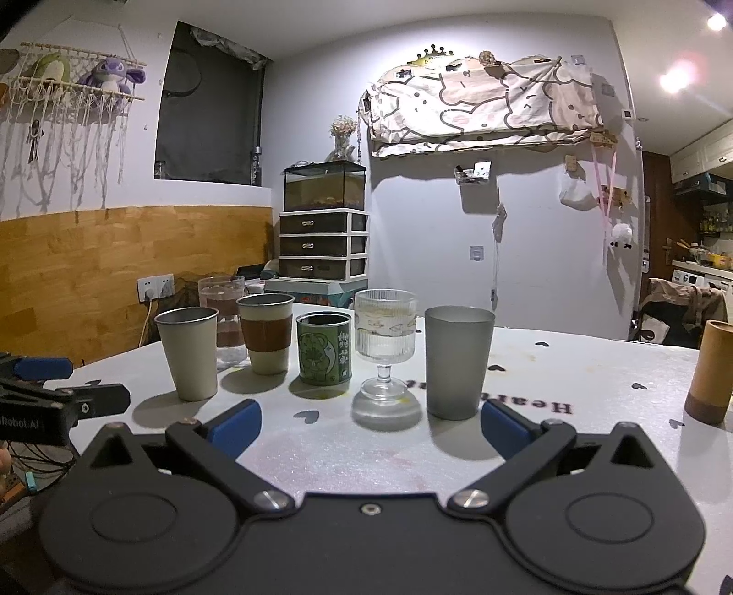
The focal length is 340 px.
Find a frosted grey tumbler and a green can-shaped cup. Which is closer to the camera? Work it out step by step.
Frosted grey tumbler: at (459, 333), depth ≈ 32.3 cm
Green can-shaped cup: at (324, 333), depth ≈ 41.7 cm
Depths: 32.3 < 41.7
Closer to the camera: frosted grey tumbler
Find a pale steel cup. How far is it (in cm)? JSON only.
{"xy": [187, 331], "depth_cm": 34.4}
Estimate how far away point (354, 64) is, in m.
1.277
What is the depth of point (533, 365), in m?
0.490
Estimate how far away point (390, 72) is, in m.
1.209
